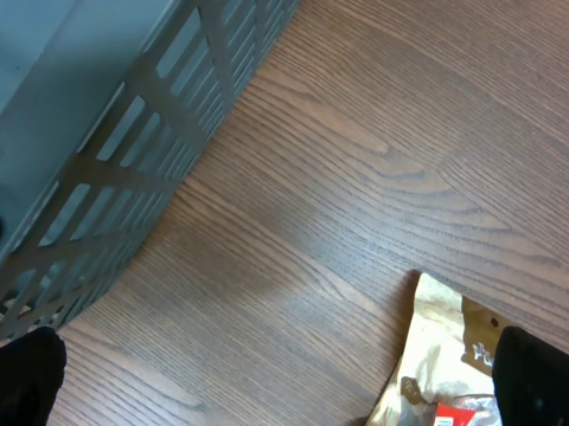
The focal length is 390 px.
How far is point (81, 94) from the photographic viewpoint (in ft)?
0.34

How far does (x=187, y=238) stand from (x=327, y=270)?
0.416 feet

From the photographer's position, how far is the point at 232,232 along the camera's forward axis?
341mm

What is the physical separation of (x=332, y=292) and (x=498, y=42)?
0.27m

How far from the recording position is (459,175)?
0.35 meters

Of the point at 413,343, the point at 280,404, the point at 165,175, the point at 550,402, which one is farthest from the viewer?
the point at 280,404

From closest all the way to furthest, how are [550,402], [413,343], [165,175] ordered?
[550,402], [165,175], [413,343]

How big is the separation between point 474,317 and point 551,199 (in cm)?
13.2

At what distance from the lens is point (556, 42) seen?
35.1cm

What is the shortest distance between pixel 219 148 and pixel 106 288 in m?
0.15

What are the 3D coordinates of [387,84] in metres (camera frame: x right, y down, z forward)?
(0.092, -0.115, 0.347)

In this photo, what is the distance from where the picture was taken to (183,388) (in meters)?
0.34

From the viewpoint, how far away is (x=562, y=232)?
1.138ft

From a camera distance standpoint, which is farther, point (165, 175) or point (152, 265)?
point (152, 265)

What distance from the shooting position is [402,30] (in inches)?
13.74

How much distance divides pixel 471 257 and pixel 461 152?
9.4 centimetres

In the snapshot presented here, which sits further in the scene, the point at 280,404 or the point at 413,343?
the point at 280,404

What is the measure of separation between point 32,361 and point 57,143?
5.6 cm

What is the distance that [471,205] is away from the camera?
0.35m

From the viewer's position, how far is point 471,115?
34.8 centimetres

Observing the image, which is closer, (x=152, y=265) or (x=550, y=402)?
(x=550, y=402)

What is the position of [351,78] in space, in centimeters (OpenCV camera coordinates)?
(6.0, -12.1, 34.7)

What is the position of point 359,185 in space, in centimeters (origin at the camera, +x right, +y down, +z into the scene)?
(6.6, -2.5, 34.4)
